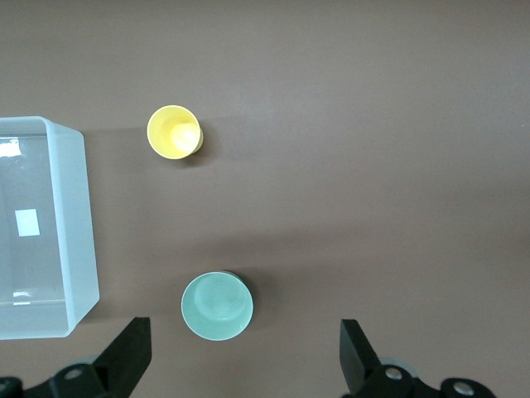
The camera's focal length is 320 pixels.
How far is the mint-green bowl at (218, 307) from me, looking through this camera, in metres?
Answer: 0.579 metres
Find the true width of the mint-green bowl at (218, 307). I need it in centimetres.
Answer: 12.2 centimetres
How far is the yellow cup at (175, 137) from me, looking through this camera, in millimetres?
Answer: 539 millimetres
